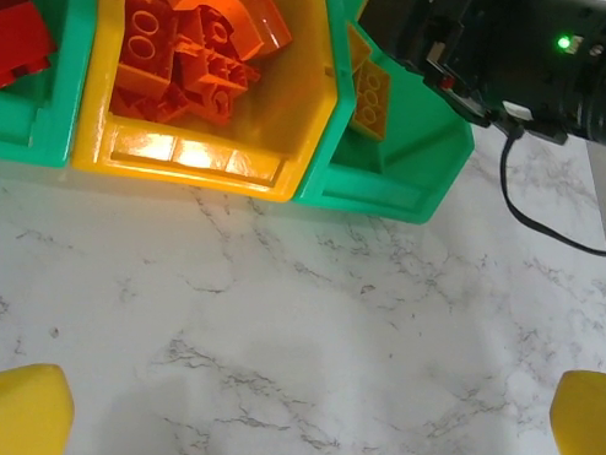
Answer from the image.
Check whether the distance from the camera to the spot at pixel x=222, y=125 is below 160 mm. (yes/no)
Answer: no
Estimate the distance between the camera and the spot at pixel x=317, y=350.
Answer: 303 mm
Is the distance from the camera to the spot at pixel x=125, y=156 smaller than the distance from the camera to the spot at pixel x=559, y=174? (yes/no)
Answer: yes
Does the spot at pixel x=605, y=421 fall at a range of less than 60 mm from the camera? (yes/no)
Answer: no
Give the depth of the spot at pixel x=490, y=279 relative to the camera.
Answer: 433 mm
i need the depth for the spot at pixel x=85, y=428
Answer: 217 mm
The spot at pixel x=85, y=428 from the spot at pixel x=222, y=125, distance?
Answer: 185 mm
